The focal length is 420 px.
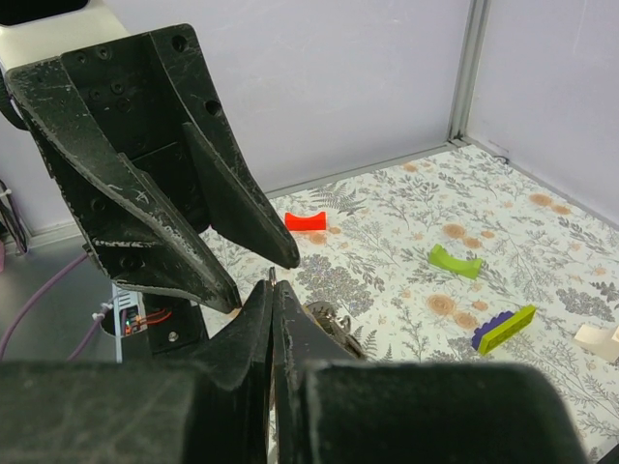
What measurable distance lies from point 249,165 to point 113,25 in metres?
0.741

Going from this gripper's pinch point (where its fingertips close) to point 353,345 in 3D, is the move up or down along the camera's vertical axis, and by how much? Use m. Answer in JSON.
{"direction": "down", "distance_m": 0.134}

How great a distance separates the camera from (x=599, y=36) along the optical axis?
0.718 metres

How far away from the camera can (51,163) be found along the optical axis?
164mm

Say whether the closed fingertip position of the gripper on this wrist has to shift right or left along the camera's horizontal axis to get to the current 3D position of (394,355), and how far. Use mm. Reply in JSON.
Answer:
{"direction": "right", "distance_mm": 125}

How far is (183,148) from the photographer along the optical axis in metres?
0.197

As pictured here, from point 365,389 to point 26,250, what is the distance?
911 millimetres

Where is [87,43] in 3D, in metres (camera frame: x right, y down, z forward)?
(-0.098, -0.083, 0.176)

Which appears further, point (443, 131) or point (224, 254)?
point (443, 131)

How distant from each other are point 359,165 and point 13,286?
2.526 ft

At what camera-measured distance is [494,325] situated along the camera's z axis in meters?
0.562

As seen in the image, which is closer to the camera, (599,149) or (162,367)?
(162,367)

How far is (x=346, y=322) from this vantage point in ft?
2.000

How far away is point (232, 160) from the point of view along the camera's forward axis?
0.176 m

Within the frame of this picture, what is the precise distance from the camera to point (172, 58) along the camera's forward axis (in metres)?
0.178

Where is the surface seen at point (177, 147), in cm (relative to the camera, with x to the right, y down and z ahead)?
(-6.4, -4.1, 19.9)

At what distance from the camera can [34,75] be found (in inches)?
5.92

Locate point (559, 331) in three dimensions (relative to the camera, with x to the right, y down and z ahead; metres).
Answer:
(0.338, 0.135, 0.591)

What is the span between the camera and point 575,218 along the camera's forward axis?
30.72 inches

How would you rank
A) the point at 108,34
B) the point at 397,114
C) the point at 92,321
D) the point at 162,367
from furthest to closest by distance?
the point at 397,114 > the point at 92,321 > the point at 108,34 > the point at 162,367

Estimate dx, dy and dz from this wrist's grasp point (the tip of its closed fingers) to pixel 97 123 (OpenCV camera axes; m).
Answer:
(-0.071, -0.063, 0.011)

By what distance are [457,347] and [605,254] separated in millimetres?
327

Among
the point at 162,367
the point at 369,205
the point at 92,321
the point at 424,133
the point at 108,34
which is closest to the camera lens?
the point at 162,367

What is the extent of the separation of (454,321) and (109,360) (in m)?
0.494

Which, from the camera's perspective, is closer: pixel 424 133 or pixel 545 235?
pixel 545 235

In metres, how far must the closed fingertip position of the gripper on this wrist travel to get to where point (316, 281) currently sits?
0.530

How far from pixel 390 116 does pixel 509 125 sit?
0.831 ft
